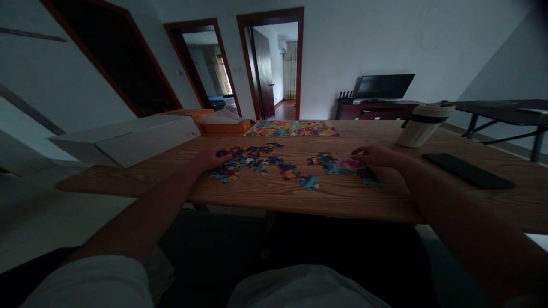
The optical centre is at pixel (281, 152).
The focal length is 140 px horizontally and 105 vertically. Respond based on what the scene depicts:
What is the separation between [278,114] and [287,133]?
5.168 metres

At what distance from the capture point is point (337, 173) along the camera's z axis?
387 millimetres

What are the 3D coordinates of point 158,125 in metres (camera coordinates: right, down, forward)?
(-0.473, -0.136, 0.521)

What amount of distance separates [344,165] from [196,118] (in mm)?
726

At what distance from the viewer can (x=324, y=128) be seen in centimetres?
74.2

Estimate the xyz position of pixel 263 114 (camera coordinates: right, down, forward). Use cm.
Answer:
(-39.6, -115.8, 317.1)

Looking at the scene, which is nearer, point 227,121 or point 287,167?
point 287,167

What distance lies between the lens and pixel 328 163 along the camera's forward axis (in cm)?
42.9

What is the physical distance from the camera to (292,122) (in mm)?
872

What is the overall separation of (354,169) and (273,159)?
254 mm

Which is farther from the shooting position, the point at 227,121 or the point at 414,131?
the point at 227,121

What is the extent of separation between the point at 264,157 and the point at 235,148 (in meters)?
0.143

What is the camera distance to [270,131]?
0.720m

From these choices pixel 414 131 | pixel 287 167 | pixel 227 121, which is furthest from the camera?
pixel 227 121

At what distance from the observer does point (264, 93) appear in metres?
2.959

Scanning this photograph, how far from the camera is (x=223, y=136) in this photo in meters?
0.677

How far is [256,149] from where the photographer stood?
0.530m

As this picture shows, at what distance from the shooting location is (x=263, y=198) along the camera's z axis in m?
0.313

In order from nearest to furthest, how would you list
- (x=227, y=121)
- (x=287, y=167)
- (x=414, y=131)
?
1. (x=287, y=167)
2. (x=414, y=131)
3. (x=227, y=121)

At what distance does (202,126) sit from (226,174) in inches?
19.71

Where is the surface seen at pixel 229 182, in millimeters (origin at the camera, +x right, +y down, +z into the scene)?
(-138, 112, 365)

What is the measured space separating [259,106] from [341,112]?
164.6cm
